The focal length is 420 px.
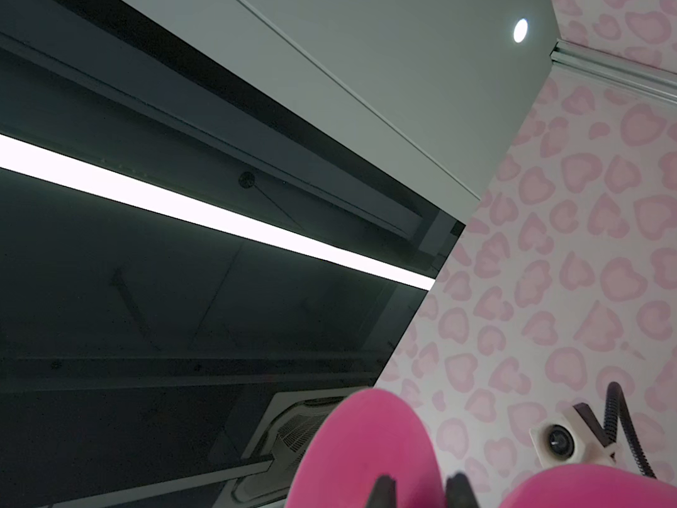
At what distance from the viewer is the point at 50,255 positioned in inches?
89.71

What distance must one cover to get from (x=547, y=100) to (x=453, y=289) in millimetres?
401

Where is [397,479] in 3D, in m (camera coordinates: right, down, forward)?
(0.013, 0.045, 0.089)

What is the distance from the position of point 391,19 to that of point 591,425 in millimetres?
1887

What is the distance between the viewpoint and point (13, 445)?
2.355 metres

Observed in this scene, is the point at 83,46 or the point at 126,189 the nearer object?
the point at 126,189

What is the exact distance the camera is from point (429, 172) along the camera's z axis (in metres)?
2.450

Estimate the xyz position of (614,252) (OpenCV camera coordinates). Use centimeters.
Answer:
(47.4, -0.2, 65.2)

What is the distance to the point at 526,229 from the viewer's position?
76.4 centimetres

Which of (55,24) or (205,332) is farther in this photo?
(205,332)

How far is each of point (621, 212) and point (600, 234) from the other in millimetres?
49

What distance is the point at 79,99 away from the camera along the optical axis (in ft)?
6.568

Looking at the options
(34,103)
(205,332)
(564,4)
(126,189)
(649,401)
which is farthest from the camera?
(205,332)

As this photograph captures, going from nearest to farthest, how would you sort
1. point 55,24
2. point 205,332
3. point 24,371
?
1. point 55,24
2. point 24,371
3. point 205,332

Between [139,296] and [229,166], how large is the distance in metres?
0.863

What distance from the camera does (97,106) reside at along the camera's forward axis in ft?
6.704

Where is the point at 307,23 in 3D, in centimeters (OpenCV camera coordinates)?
(-10.1, -81.3, 165.0)

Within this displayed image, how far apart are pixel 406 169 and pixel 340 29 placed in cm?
81.8

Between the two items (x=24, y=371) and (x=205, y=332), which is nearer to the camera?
(x=24, y=371)

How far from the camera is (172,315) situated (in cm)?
281.9

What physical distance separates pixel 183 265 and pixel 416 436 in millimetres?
2747

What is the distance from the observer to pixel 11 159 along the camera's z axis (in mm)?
1364

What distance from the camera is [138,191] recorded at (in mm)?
1581
